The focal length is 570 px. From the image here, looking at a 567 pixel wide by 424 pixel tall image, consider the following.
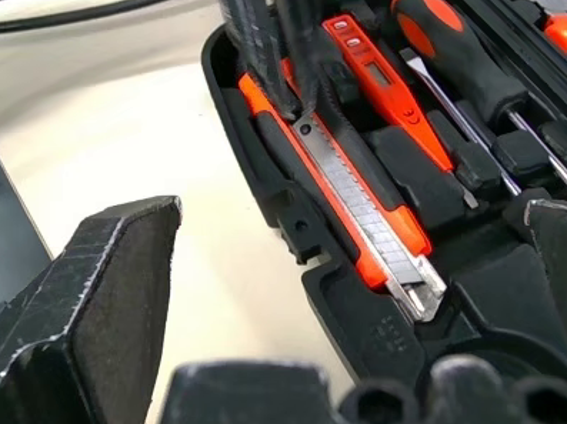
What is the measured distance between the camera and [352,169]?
215 millimetres

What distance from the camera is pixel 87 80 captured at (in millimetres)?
280

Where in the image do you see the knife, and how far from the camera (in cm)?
[347,194], 21.0 cm

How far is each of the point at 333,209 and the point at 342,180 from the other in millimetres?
12

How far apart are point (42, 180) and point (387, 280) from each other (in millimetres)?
153

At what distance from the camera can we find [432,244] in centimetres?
20.3

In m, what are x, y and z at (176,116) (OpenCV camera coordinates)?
(-0.049, -0.045, 0.264)

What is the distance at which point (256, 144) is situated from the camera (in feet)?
0.756

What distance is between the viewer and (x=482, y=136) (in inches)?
8.87

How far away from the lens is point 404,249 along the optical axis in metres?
0.198

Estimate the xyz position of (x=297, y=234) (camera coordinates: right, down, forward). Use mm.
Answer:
(5, 8, 203)

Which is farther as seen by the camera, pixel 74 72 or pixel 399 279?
pixel 74 72

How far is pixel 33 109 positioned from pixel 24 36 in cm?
5.4

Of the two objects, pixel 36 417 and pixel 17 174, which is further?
pixel 17 174

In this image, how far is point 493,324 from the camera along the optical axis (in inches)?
7.15

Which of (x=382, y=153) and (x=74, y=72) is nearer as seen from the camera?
(x=382, y=153)

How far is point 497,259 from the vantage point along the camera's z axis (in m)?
0.195

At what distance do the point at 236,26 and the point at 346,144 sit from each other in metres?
0.061
